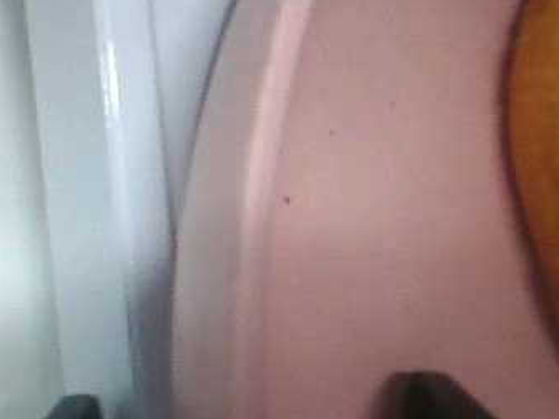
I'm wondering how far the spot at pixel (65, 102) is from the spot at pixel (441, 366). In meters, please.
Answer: 0.071 meters
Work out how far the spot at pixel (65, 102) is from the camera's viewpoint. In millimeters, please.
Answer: 118 millimeters
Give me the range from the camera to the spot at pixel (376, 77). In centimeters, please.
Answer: 12.6 centimeters
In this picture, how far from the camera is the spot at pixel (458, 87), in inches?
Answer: 5.4 inches
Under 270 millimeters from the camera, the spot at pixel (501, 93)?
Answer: Yes
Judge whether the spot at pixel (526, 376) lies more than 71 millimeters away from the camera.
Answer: Yes
